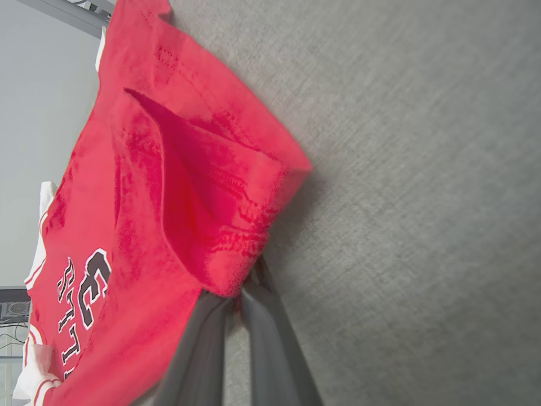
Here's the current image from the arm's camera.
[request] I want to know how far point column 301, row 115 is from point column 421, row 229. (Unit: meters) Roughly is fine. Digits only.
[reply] 0.05
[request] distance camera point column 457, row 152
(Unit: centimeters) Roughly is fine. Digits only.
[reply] 7
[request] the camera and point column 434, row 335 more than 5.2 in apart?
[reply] No.
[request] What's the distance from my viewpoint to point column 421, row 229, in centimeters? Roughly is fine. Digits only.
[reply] 7
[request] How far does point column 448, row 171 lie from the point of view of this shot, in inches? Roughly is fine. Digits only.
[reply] 3
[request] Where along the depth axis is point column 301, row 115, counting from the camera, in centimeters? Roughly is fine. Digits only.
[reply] 10
